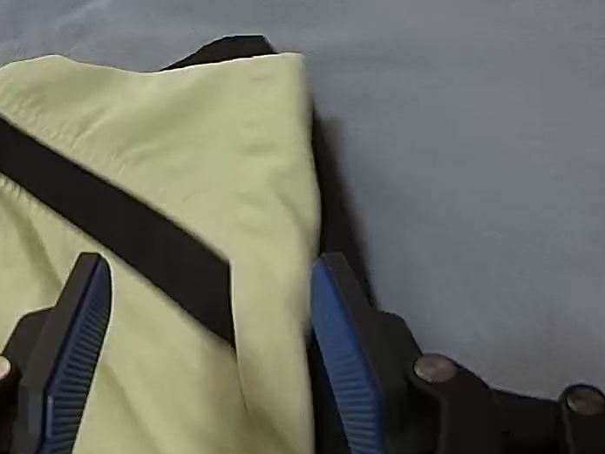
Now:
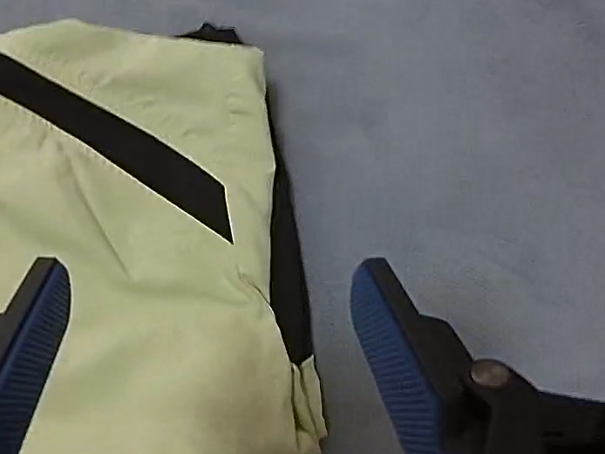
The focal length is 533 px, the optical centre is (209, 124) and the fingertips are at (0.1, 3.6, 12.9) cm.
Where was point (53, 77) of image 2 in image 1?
[27, 127]
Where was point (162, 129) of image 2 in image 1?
[157, 186]
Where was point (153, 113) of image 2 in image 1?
[150, 167]
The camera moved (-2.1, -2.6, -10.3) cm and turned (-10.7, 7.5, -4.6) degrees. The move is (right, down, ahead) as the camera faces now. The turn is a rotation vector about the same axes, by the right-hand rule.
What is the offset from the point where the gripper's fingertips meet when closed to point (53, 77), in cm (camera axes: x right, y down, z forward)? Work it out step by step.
Match in image 1: (27, 127)
Lens distortion: small
With the camera's turn undone = (27, 127) rotated by (10.7, -7.5, 4.6) degrees = (-55, 5)
Disparity in x = -55 - 53 = -108 px
Pixels from centre = -55 - 209 = -264 px
Depth = (focal length · move right - pixels from centre · move ahead) / disparity = (533 · (-2.1) - (-264) · (-10.3)) / (-108) = (-1119.3 - 2719.2) / (-108) = -3838.5 / (-108) = 35.5 cm
Right of the camera ≈ -10.7 cm
Down from the camera ≈ -3.3 cm
Offset = (right, down, depth) - fingertips = (-10.7, -3.3, 35.5) - (0.1, 3.6, 12.9) = (-10.8, -6.9, 22.6) cm
If I closed now, would that point be between the fingertips? no
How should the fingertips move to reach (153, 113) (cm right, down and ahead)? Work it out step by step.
Match in image 1: (150, 167)
Lens distortion: small
With the camera's turn undone = (150, 167) rotated by (10.7, -7.5, 4.6) degrees = (78, 59)
Disparity in x = 78 - 153 = -75 px
Pixels from centre = 78 - 209 = -131 px
Depth = (focal length · move right - pixels from centre · move ahead) / disparity = (533 · (-2.1) - (-131) · (-10.3)) / (-75) = (-1119.3 - 1349.3) / (-75) = -2468.6 / (-75) = 32.9 cm
Right of the camera = (x - centre x) · depth / focal length = (153 - 209) · 32.9 / 533 = -3.5 cm
Down from the camera = (y - centre y) · depth / focal length = (113 - 124) · 32.9 / 533 = -0.7 cm
Offset = (right, down, depth) - fingertips = (-3.5, -0.7, 32.9) - (0.1, 3.6, 12.9) = (-3.6, -4.3, 20.0) cm
If I closed now, would that point be between the fingertips? no
